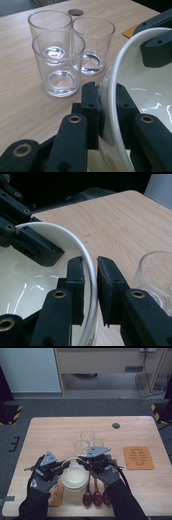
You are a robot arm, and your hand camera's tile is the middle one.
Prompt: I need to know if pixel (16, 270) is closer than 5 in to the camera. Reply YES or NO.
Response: NO

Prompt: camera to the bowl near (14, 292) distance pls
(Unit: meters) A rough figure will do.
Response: roughly 0.17 m

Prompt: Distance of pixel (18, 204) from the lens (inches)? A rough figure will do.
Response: roughly 6 in

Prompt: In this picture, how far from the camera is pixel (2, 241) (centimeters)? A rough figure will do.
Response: roughly 13 cm

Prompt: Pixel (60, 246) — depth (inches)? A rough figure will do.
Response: roughly 5 in

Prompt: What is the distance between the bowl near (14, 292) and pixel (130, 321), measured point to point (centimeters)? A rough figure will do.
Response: roughly 14 cm

